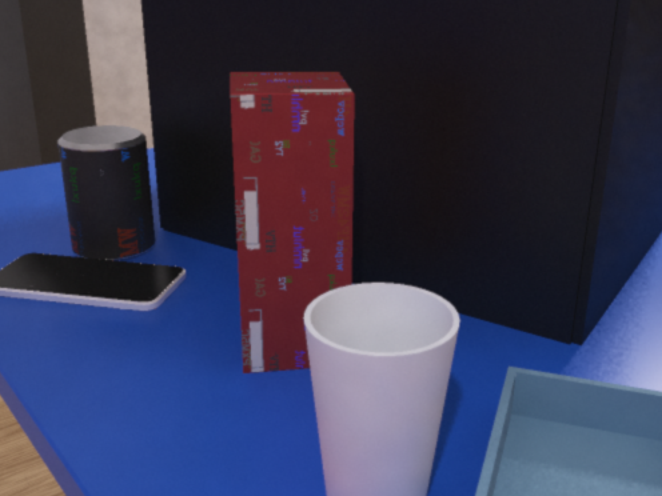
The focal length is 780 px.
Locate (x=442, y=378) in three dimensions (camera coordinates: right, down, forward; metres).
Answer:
(0.054, 0.063, 0.377)

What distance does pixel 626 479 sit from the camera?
437mm

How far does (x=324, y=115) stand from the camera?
487 millimetres

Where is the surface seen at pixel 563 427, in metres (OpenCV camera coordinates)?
(0.147, 0.114, 0.484)

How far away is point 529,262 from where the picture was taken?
58.2 cm

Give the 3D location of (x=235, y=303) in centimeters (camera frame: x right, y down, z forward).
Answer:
(-7.8, 4.5, 65.1)

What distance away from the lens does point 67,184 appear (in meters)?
0.707

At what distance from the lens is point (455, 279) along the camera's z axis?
624 mm

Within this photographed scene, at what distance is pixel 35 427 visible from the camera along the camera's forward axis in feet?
1.665

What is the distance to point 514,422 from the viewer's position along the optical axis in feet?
1.607

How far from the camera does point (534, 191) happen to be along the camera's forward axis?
1.840 ft

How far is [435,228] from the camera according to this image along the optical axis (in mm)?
619
